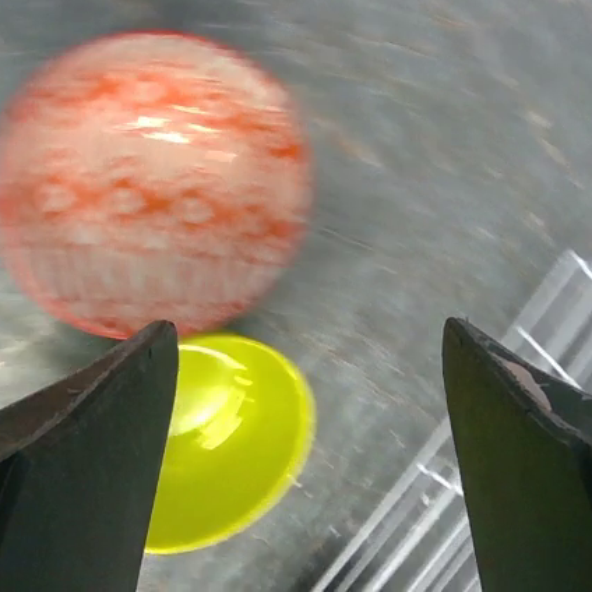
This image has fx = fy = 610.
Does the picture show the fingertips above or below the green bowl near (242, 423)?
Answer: Above
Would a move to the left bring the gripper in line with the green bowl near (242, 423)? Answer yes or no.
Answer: Yes
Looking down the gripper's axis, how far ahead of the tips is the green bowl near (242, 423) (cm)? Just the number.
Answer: 5.7
